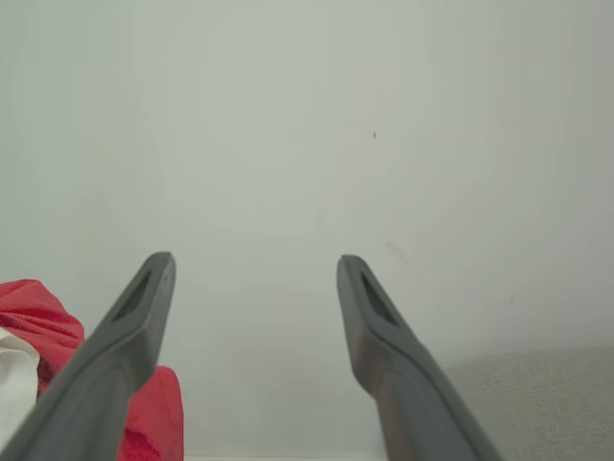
excess range of the wall @ (x=262, y=72) relative to point (x=538, y=458) (cm) ... 21
point (x=279, y=13) observed depth (cm) ... 54
point (x=582, y=331) depth from viewpoint (cm) ... 62
point (x=515, y=187) observed depth (cm) ... 58
distance the wall @ (x=262, y=72) to point (x=504, y=298) (cm) ... 46
